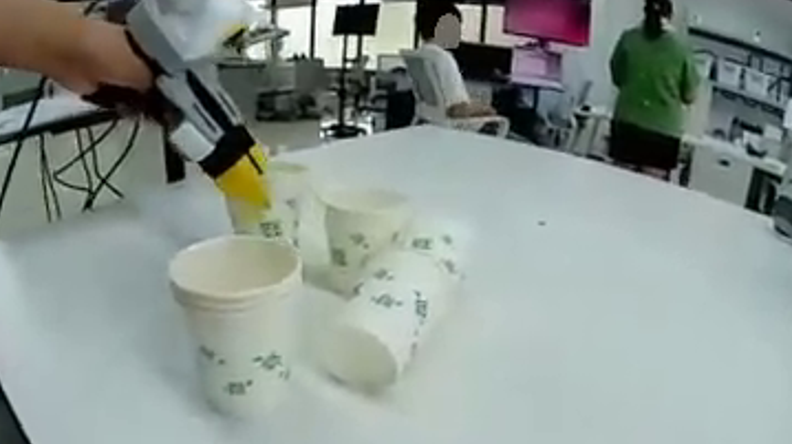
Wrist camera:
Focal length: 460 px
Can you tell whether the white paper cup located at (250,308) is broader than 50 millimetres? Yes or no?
Yes
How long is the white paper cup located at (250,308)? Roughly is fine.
110 millimetres
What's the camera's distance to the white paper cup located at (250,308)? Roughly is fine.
238 millimetres
